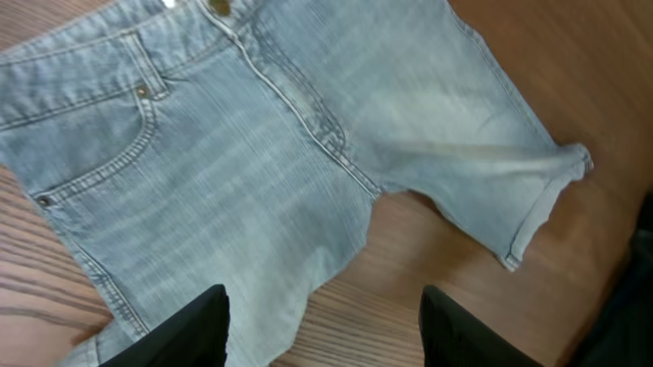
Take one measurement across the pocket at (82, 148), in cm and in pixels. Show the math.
Physical size ≈ 6.0 cm
Edge pixels: (71, 111), (94, 186)
Size in the image = sqrt((94 - 71)^2 + (186 - 111)^2) = 78 px
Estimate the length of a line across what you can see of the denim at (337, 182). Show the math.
Physical size ≈ 62.9 cm
Edge pixels: (21, 182), (568, 182)
Size in the image = 568 - 21 = 547 px
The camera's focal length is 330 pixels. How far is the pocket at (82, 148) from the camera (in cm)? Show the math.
Depth = focal length * physical size / size in the image = 330 * 6.0 / 78 = 25.4 cm
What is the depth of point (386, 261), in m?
0.381
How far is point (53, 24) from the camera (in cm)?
24.0
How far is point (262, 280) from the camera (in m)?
0.328
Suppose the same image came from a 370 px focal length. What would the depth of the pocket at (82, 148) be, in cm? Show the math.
Depth = focal length * physical size / size in the image = 370 * 6.0 / 78 = 28.5 cm
